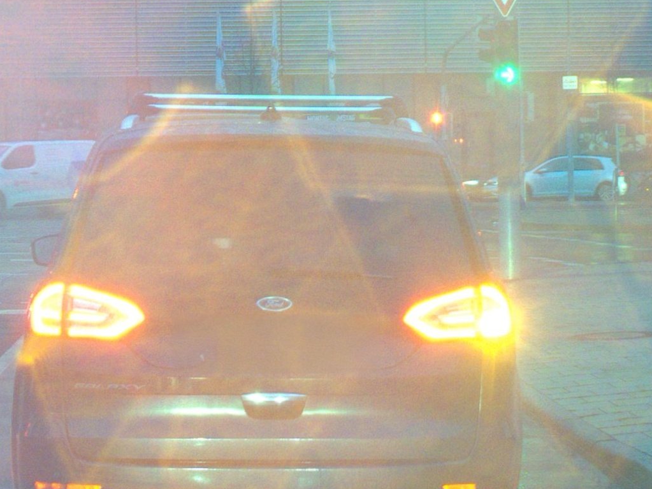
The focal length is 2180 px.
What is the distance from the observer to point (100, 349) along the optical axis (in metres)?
7.20

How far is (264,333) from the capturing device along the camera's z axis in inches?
283

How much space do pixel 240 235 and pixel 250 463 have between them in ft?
2.43

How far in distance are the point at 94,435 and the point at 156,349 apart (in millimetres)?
347

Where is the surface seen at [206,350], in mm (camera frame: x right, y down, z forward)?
(-387, 340, 7089)

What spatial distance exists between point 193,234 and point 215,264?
0.24m

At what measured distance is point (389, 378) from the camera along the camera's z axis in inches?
283

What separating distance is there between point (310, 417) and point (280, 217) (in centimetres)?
65

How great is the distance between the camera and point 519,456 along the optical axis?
7124 millimetres

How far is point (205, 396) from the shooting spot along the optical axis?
7.17m

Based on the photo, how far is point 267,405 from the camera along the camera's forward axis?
7.13 meters

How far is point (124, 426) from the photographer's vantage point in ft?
23.4

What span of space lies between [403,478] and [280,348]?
58 cm

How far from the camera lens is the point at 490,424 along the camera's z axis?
23.8 ft

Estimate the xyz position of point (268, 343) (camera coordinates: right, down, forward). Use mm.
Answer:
(-188, 320, 7148)

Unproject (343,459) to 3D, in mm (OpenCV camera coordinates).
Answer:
(57, 696, 7128)

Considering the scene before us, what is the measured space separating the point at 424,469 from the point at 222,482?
0.67 metres

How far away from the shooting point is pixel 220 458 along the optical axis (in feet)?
23.5
